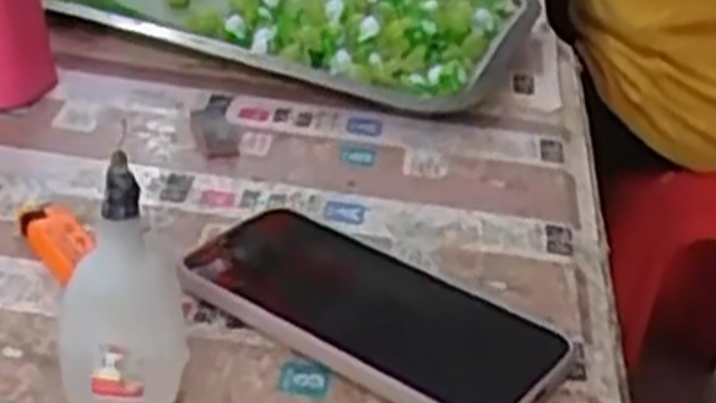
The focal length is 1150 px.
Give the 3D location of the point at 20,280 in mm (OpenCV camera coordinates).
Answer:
(-149, 35, 506)

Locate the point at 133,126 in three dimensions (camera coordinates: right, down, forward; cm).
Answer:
(-12.8, -4.3, 65.5)

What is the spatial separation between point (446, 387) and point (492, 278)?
10.5cm

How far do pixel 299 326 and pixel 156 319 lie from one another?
0.271 feet

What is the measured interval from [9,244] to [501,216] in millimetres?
242

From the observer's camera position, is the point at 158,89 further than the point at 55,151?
Yes

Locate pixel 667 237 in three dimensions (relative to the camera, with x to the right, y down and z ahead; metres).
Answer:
(0.354, 0.041, 1.329)

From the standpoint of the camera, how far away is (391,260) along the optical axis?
0.54m

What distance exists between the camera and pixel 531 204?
0.61m

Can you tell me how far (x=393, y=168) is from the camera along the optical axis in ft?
2.05

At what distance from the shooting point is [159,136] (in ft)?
2.06

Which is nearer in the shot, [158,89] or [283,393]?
[283,393]

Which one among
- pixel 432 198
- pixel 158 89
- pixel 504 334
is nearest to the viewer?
pixel 504 334

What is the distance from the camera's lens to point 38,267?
51.7cm

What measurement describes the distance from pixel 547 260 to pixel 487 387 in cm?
12.9

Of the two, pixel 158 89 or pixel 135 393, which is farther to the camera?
pixel 158 89

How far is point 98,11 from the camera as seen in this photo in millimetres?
722

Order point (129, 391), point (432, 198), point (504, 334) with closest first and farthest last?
point (129, 391), point (504, 334), point (432, 198)

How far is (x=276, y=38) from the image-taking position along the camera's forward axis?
2.349ft

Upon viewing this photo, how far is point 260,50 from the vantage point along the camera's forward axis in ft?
2.29

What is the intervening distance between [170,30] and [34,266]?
0.25m

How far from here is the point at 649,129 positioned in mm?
1288

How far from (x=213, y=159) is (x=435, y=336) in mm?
189
